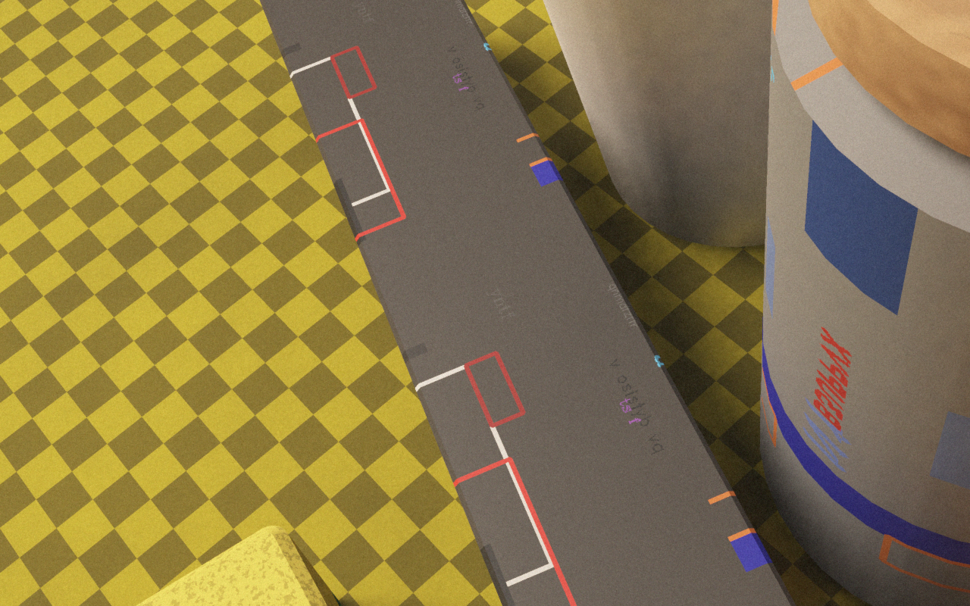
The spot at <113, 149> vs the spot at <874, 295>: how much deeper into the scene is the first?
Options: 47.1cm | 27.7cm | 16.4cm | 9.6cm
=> 16.4cm
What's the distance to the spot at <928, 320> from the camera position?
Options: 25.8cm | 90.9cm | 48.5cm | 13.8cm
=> 13.8cm
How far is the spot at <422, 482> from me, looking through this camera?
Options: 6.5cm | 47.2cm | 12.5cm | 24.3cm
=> 24.3cm
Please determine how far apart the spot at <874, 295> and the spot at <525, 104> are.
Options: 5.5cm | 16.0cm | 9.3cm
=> 16.0cm
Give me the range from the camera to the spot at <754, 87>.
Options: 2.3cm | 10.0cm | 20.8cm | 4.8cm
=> 20.8cm
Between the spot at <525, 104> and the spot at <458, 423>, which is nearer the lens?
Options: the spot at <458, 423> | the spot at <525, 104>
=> the spot at <458, 423>
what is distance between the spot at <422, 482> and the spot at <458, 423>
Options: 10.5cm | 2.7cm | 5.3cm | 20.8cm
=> 5.3cm
